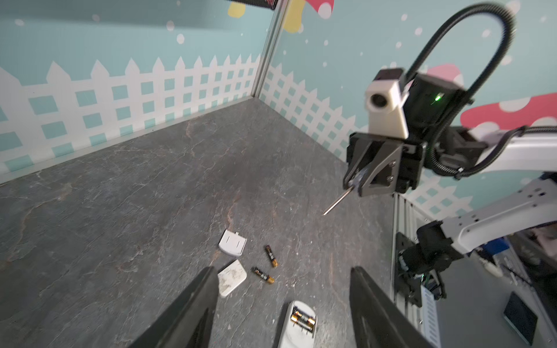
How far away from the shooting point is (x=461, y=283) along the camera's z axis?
59.3 cm

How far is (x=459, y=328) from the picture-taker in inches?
18.99

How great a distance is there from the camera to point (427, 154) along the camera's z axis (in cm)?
29.9

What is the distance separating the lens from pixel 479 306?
0.559 meters

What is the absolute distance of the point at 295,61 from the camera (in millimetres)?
773

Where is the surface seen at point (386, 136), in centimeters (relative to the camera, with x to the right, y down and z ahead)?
(14.8, -4.2, 27.6)

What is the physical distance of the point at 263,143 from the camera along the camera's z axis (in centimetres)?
66.5

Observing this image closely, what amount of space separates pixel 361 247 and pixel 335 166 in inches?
12.06

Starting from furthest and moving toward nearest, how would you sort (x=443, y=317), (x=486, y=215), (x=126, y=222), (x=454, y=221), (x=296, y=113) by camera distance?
1. (x=296, y=113)
2. (x=443, y=317)
3. (x=454, y=221)
4. (x=486, y=215)
5. (x=126, y=222)

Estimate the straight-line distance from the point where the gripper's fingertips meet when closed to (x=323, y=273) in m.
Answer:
0.397

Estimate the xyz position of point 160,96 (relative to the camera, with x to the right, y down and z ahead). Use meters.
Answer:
(-0.325, -0.180, 0.520)

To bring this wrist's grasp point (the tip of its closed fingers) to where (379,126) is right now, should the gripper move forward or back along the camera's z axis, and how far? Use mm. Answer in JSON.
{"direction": "forward", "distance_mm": 178}

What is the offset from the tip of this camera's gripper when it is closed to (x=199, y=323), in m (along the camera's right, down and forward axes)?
(-0.032, 0.008, -0.016)

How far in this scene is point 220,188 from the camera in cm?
47.7

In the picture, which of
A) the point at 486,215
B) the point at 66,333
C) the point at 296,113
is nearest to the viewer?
the point at 66,333

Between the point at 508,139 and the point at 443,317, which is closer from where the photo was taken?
the point at 508,139

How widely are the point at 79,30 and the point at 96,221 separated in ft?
0.990

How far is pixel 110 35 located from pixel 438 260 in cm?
81.6

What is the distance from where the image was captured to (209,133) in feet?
1.933

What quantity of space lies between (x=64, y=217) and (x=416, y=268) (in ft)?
2.474

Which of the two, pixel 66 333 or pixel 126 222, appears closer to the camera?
pixel 66 333

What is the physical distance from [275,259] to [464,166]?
1.208 ft

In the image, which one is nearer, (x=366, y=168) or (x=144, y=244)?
(x=366, y=168)

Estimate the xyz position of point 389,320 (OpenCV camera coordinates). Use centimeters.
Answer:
(3.4, 4.6, 6.3)

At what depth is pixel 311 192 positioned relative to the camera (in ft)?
1.980

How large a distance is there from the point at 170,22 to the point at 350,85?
0.575m

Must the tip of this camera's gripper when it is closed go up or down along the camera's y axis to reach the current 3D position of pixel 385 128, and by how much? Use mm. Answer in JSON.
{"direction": "up", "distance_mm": 102}
